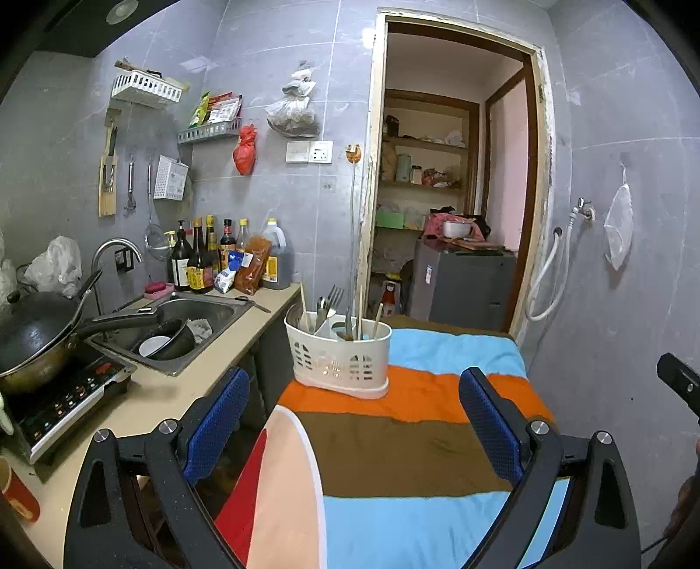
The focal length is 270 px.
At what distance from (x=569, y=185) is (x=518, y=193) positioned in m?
0.549

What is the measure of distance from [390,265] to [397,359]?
1.743 metres

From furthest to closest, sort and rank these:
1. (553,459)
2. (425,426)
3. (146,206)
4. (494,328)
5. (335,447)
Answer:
(494,328), (146,206), (425,426), (335,447), (553,459)

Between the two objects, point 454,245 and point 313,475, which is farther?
point 454,245

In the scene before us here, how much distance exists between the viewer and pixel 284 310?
2.822 ft

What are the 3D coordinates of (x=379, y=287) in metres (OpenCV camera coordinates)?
(0.239, -0.070, 2.298)

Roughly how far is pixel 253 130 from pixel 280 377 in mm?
1065

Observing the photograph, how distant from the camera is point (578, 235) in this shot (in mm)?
743

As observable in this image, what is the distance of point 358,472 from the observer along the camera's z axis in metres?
0.300

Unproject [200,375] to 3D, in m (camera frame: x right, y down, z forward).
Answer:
(-0.298, 0.158, 0.453)

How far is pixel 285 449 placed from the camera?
1.080ft

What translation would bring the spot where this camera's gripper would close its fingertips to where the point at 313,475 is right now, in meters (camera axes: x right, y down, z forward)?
(-0.050, 0.200, 0.162)

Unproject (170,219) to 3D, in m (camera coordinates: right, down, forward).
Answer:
(-0.700, -0.296, 0.837)

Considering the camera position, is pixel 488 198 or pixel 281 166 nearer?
pixel 281 166

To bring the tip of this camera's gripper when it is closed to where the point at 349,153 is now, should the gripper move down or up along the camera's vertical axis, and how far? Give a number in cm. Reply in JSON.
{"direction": "up", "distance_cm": 52.8}

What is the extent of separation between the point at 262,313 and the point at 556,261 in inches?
44.56

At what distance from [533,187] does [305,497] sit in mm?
1247

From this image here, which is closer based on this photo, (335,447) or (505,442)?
(505,442)

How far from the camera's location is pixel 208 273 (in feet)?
2.799

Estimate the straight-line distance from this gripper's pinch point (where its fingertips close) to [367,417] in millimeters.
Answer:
321

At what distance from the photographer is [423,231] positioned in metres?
2.091

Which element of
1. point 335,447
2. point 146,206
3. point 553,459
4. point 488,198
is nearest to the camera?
point 553,459

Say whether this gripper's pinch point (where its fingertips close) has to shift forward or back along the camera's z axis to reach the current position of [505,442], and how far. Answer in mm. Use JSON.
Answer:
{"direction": "back", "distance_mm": 66}

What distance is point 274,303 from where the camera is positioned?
0.826 meters

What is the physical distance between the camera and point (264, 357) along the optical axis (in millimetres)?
1143

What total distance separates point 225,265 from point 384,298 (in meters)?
1.251

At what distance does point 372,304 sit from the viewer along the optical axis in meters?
2.343
